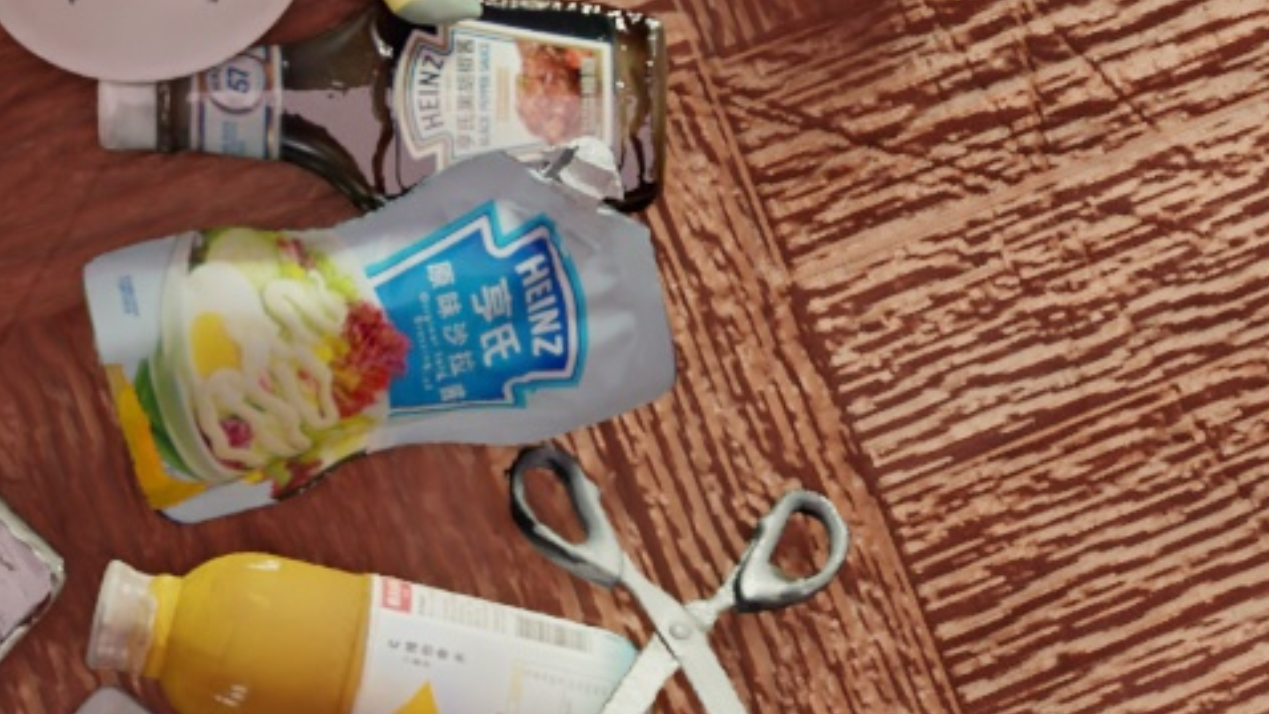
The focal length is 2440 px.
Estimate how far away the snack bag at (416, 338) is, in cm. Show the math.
Edges: (112, 401), (657, 259)
Actual size: about 19.1 cm
Size in pixels = sqrt((657 - 112)^2 + (401 - 259)^2) = 563 px
Depth = focal length * actual size / size in pixels = 2440 * 19.1 / 563 = 82.8 cm
